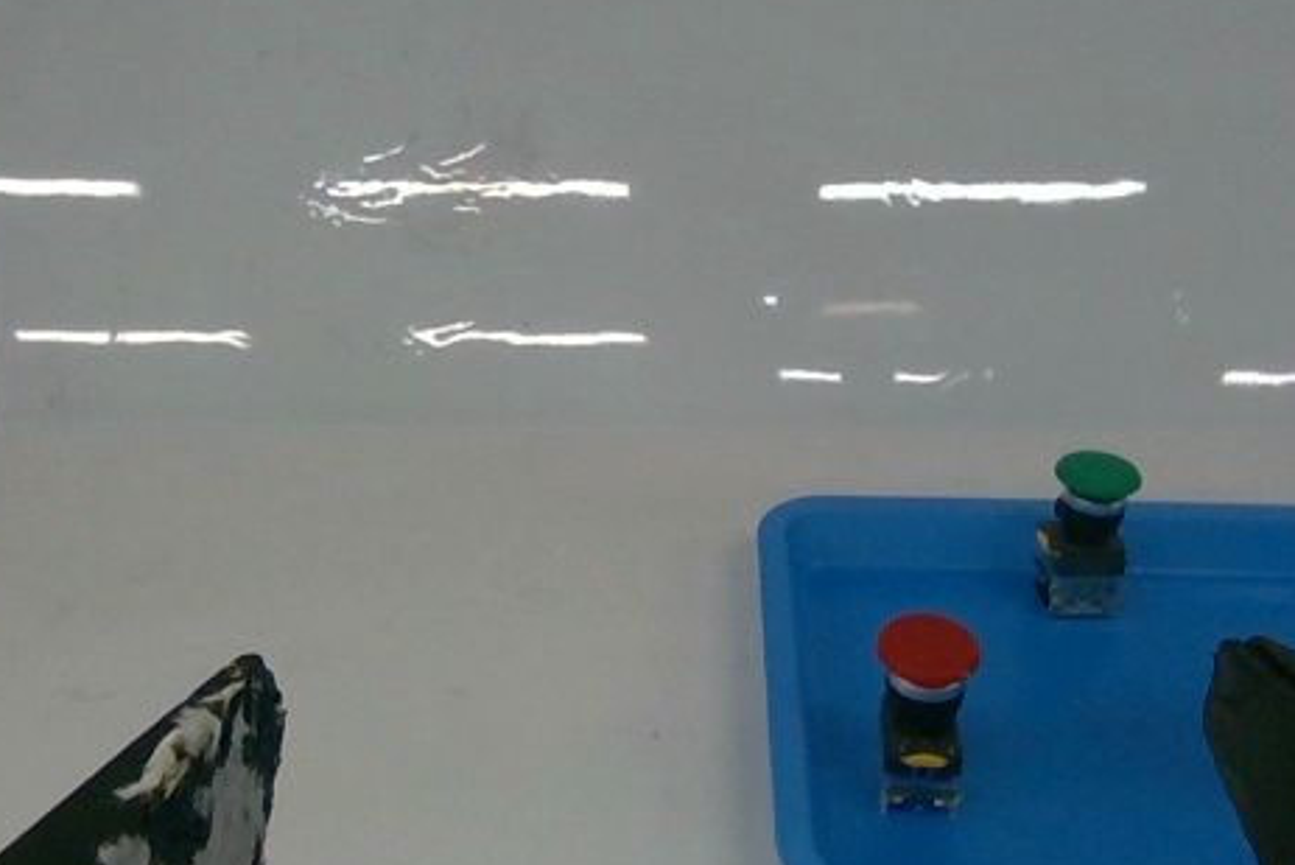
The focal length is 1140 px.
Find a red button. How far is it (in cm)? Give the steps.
Location: (927, 650)
Endpoints: (884, 623), (968, 673)
Size in the image = sqrt((968 - 884)^2 + (673 - 623)^2) = 98 px
True size: about 3.5 cm
Depth = focal length * true size / size in the image = 1140 * 3.5 / 98 = 40.7 cm
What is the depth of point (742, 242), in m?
0.725
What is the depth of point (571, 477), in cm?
67.8
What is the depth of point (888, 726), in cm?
42.6
